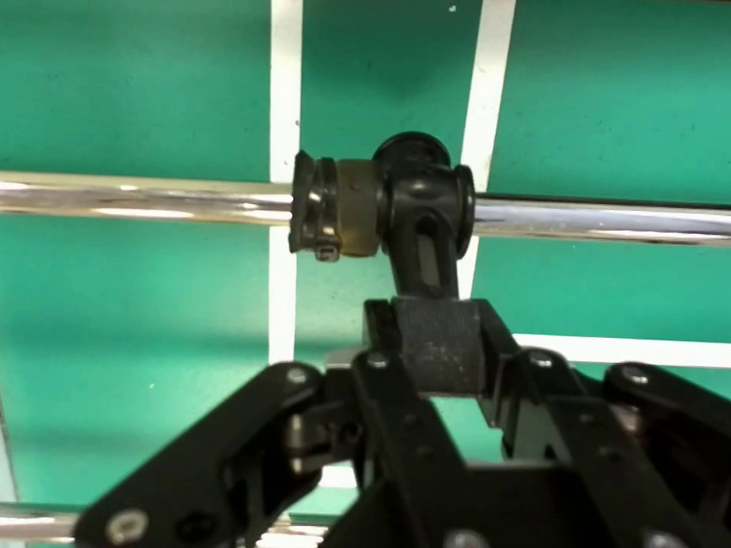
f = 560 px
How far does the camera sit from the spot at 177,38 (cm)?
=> 23.7
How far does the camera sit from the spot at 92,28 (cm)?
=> 23.3
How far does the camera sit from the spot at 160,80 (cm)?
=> 24.3
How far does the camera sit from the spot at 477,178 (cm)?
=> 27.0
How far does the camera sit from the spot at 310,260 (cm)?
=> 28.0
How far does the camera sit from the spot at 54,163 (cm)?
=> 25.3
